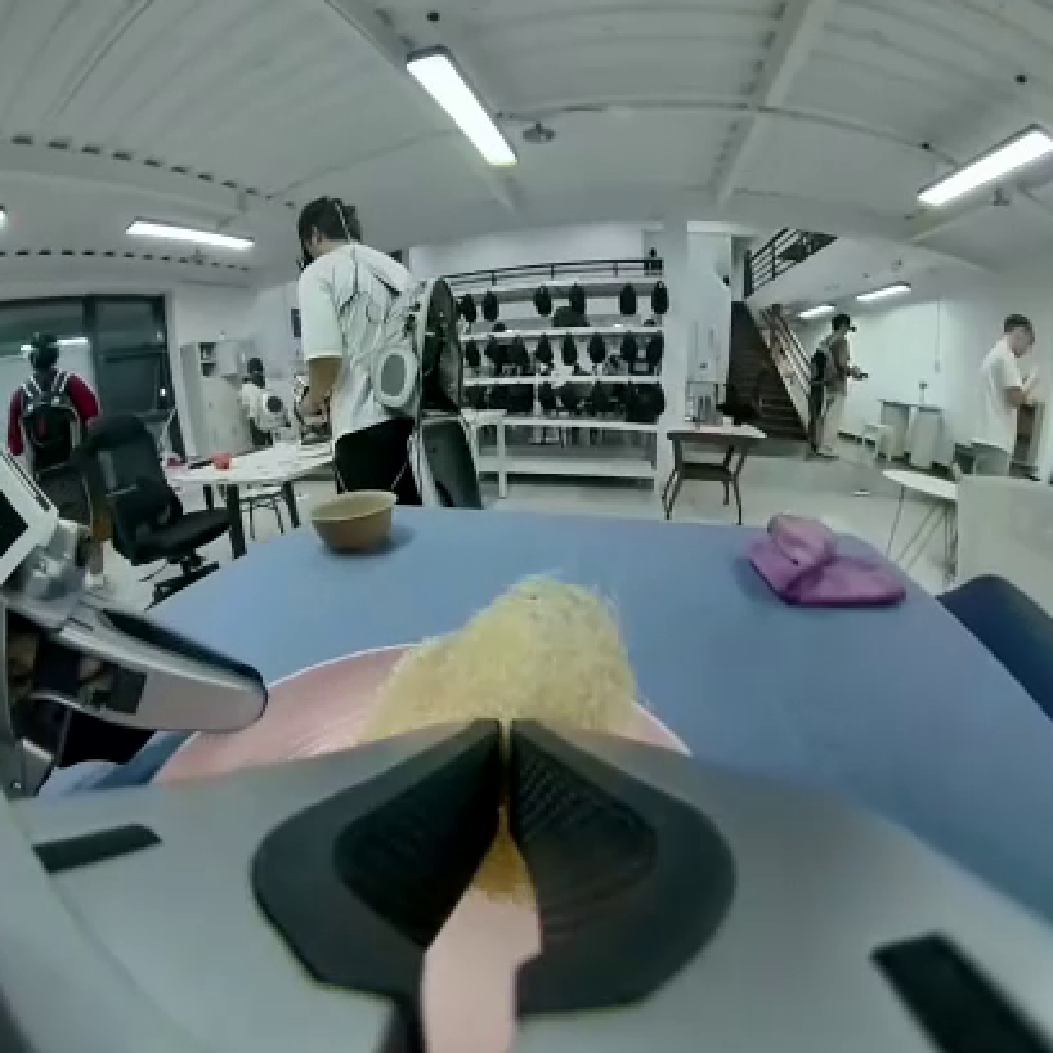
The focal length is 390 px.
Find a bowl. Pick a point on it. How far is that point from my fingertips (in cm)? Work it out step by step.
Where the fingertips would meet: at (482, 712), depth ≈ 10.7 cm
Bowl: at (354, 523), depth ≈ 42.5 cm
Forward = object depth - fingertip depth = 42.5 - 10.7 = 31.8 cm
Right of the fingertips ≈ -16.8 cm
Down from the fingertips ≈ -6.1 cm
Straight-line distance = sqrt(forward^2 + right^2 + down^2) = sqrt(31.8^2 + (-16.8)^2 + (-6.1)^2) = 36.5 cm
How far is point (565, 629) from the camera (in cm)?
12.4
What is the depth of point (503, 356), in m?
3.214
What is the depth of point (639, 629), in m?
0.292
